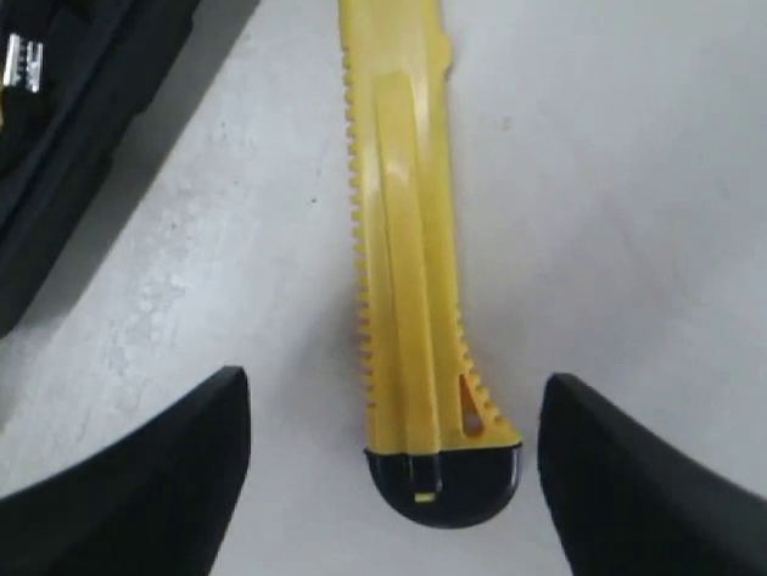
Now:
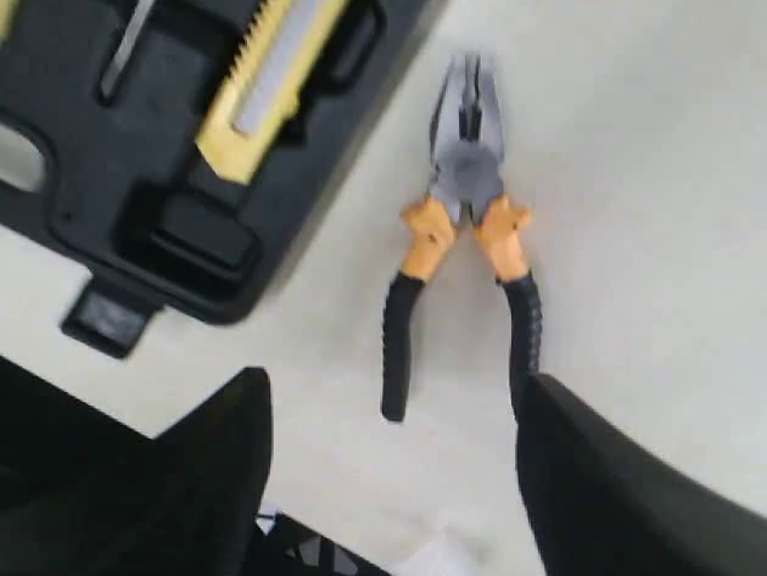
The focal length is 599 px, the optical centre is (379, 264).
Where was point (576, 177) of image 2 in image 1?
out of view
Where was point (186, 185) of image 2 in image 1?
out of view
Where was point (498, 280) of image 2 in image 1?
out of view
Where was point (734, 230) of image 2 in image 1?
out of view
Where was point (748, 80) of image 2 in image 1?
out of view
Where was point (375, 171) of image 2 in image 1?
out of view
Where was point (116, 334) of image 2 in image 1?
out of view
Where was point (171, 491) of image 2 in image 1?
on the gripper
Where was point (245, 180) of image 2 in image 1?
out of view
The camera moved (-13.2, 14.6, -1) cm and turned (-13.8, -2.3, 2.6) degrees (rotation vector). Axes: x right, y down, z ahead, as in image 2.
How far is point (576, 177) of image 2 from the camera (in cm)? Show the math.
In image 1: out of view, so can't triangulate
Depth by eye ≈ 22.5 cm
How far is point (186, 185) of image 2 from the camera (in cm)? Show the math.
In image 1: out of view, so can't triangulate
Depth by eye ≈ 22.3 cm
